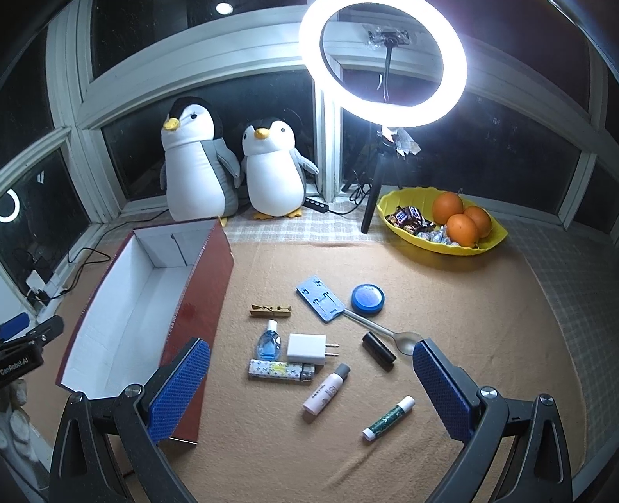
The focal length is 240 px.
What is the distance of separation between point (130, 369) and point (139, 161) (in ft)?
1.930

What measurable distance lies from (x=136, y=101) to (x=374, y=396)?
752 millimetres

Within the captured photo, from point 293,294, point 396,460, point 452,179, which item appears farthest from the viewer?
point 452,179

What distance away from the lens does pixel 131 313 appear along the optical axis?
1.103ft

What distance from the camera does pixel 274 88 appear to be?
0.438 m

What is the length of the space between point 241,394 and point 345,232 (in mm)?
347

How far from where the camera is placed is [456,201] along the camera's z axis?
17.35 inches

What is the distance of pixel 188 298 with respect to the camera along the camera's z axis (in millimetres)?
249

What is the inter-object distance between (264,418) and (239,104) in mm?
590

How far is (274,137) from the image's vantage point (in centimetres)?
42.0

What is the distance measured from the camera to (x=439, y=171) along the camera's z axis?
1.767 feet

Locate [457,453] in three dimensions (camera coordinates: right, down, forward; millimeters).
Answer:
(176, 233, 167)

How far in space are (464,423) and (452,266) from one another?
40.5 centimetres

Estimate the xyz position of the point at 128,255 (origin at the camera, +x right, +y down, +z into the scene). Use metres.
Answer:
(-0.323, 0.001, 0.343)

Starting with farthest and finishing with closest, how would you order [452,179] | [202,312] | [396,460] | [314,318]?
[452,179]
[314,318]
[202,312]
[396,460]

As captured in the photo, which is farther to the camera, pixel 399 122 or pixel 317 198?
pixel 317 198

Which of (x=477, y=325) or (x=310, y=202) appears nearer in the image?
(x=477, y=325)

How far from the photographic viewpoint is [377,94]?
1.116 ft

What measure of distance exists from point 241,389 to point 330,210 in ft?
1.336

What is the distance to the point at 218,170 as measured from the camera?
46.8 cm

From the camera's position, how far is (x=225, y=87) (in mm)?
430

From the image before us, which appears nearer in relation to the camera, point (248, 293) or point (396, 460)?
point (396, 460)

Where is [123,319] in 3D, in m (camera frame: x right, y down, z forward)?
(-0.323, 0.109, 0.312)
